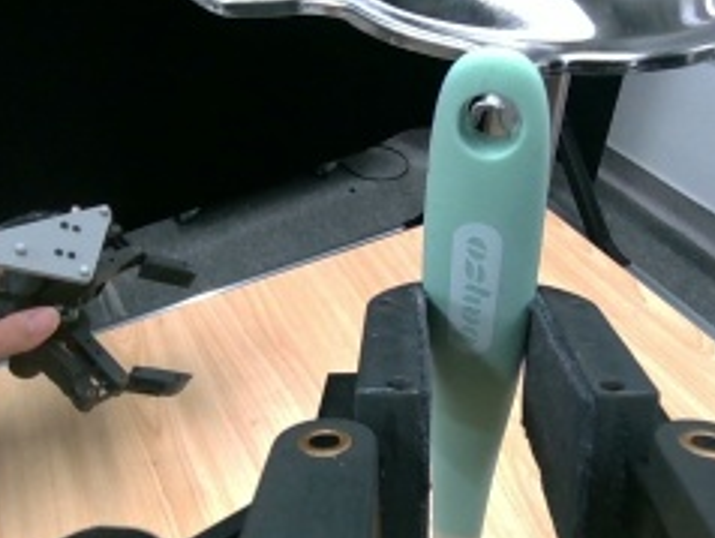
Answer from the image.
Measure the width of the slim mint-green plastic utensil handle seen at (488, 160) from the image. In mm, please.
17 millimetres
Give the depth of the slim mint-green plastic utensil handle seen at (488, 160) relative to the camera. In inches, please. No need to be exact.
4 inches
